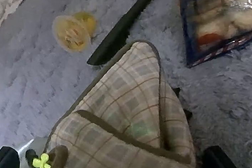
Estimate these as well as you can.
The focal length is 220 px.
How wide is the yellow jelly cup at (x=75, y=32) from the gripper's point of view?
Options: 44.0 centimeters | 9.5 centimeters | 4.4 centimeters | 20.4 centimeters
4.4 centimeters
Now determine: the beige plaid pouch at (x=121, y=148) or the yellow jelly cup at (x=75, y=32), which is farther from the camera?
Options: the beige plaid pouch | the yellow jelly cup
the yellow jelly cup
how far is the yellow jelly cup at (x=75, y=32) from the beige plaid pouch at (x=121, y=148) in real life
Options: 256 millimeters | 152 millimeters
152 millimeters
